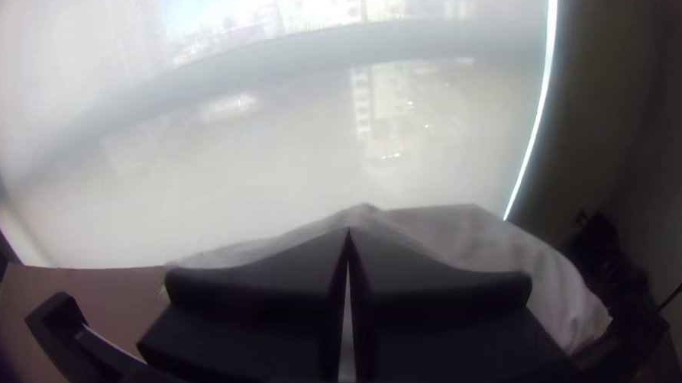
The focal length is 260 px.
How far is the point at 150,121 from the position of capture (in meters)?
0.30

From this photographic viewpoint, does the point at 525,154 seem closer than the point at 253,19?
No

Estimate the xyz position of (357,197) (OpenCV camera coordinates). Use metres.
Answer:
(0.026, 0.010, 0.431)

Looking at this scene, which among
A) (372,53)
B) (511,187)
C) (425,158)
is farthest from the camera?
(511,187)

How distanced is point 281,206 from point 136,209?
28.9 centimetres

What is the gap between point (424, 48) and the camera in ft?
0.98

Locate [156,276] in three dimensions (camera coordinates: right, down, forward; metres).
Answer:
(-0.232, 0.114, 0.260)

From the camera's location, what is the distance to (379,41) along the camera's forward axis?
0.951ft

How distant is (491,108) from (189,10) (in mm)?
475

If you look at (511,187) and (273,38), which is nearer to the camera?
(273,38)

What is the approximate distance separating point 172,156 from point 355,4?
1.114 feet

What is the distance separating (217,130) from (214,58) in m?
0.10

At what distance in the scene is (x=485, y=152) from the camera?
426 millimetres

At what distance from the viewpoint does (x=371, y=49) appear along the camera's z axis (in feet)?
0.97

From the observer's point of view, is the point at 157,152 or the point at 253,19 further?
the point at 157,152

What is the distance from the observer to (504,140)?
41.7 centimetres

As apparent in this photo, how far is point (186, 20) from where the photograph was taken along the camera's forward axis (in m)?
0.23

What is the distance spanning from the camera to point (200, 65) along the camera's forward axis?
276mm

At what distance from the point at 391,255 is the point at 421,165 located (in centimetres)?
37.5

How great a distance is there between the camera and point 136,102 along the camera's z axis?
284mm

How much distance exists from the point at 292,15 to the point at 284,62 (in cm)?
6.1

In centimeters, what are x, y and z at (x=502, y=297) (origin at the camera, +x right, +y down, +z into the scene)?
(2.9, 2.0, 3.8)

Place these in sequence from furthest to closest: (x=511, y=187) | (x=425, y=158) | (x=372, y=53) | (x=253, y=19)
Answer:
(x=511, y=187) → (x=425, y=158) → (x=372, y=53) → (x=253, y=19)
